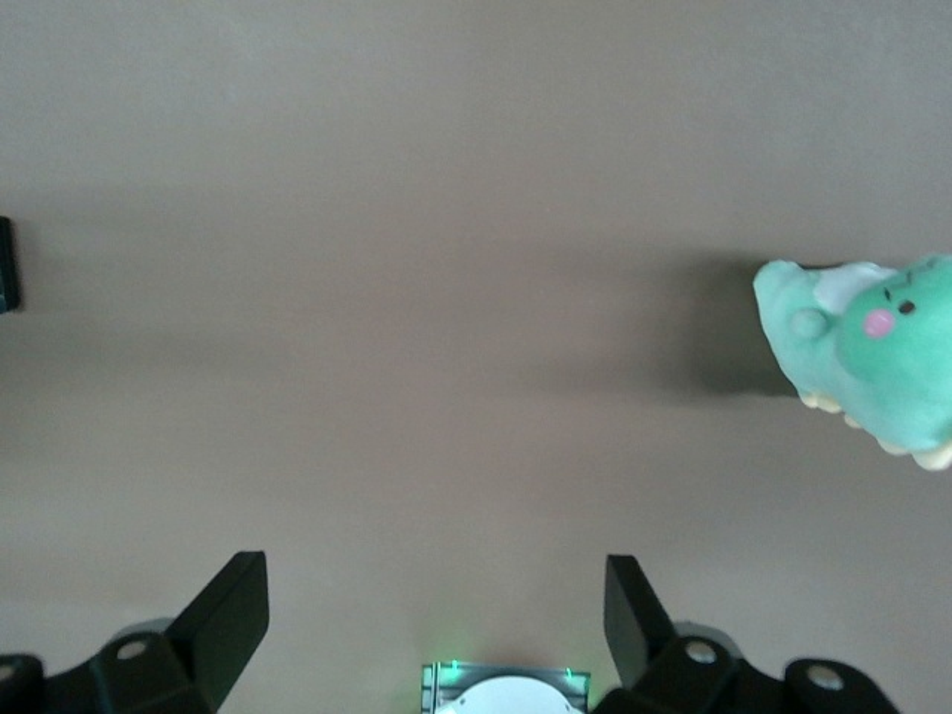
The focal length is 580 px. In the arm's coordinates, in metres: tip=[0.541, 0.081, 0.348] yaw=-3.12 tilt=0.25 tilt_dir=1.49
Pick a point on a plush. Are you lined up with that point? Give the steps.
Plush: at (857, 333)
Where the gripper would land: (472, 281)
Error right in the picture ~ 0.249 m
Error up in the picture ~ -0.003 m
Picture right, in the arm's axes = (cos(yaw), sin(yaw)) = (cos(-3.12), sin(-3.12)) = (-1.000, -0.022)
Picture up, in the arm's axes = (-sin(yaw), cos(yaw)) = (0.022, -1.000)
Move = error right * picture right + error up * picture up = 0.249 * (-1.000, -0.022) + (-0.003) * (0.022, -1.000) = (-0.249, -0.002) m
Target = tip + move = (0.541, 0.081) + (-0.249, -0.002) = (0.292, 0.079) m
Distance to move = sqrt((-0.249)**2 + (-0.002)**2) = 0.249 m
Lined up (within 0.02 m)? 0.249 >= 0.02, so no
